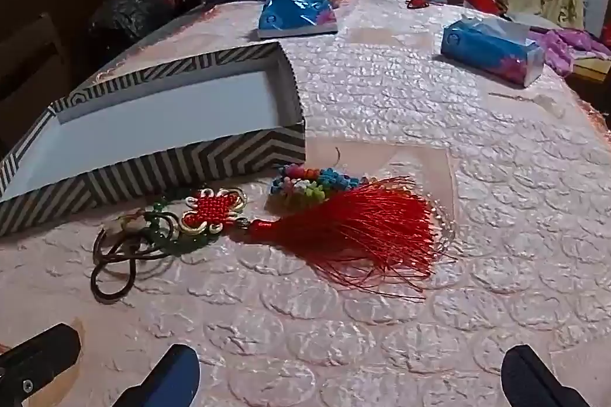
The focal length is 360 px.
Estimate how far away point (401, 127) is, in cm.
31.9
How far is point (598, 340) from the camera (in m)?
0.172
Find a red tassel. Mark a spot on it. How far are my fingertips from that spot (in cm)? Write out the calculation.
Where the fingertips would meet: at (346, 347), depth: about 12.9 cm
Red tassel: at (375, 233), depth: about 21.7 cm
Ahead = object depth - fingertip depth = 21.7 - 12.9 = 8.8 cm
Right of the fingertips: about 1.8 cm
Down from the fingertips: about -4.5 cm
Straight-line distance = sqrt(ahead^2 + right^2 + down^2) = sqrt(8.8^2 + 1.8^2 + (-4.5)^2) = 10.0 cm
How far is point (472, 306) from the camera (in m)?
0.193
